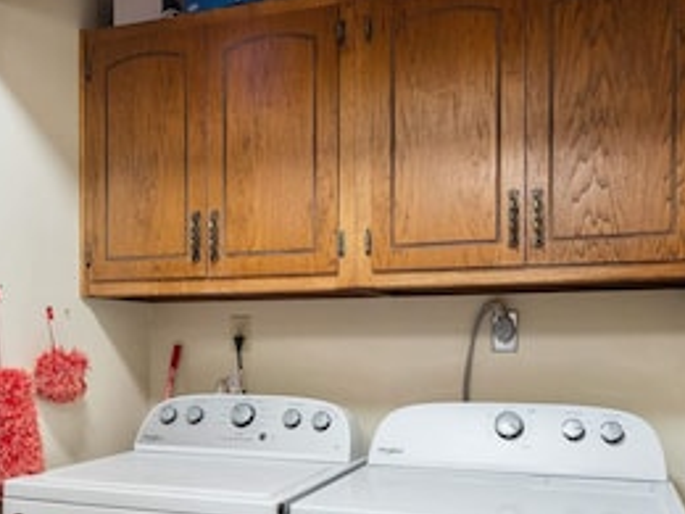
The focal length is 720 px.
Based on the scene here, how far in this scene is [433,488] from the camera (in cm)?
163

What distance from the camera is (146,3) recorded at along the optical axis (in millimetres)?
2225

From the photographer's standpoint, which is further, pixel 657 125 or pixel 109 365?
pixel 109 365

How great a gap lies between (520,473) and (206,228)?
1075mm

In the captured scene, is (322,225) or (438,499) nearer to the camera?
(438,499)

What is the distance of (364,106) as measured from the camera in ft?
6.38

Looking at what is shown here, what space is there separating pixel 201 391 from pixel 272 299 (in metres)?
0.40

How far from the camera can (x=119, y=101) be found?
2.17 metres

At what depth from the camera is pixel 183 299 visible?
2338 millimetres

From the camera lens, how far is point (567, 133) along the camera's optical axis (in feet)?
5.82

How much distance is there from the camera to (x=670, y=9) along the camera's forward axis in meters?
1.74

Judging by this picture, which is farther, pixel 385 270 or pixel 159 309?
pixel 159 309

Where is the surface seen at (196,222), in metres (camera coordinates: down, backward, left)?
(-0.08, -2.07, 0.42)

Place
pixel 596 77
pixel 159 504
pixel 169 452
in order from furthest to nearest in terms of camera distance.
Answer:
1. pixel 169 452
2. pixel 596 77
3. pixel 159 504

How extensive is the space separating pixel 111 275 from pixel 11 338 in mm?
364

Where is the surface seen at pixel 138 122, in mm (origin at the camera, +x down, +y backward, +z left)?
(-374, -2152, 595)

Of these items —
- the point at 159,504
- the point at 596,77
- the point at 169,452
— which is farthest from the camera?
the point at 169,452

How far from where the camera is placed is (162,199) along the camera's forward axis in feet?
6.90

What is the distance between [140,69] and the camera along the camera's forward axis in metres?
2.17

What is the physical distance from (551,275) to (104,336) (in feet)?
4.40

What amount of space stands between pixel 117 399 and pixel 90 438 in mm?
194

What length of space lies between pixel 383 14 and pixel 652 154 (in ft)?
2.49

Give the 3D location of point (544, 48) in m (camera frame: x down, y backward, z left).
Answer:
(-0.48, -1.82, -0.48)
